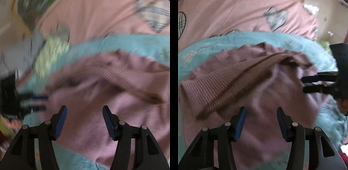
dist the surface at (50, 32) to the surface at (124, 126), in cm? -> 67.1
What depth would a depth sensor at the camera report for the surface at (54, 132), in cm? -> 6.2
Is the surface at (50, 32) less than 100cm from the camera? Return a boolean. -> true
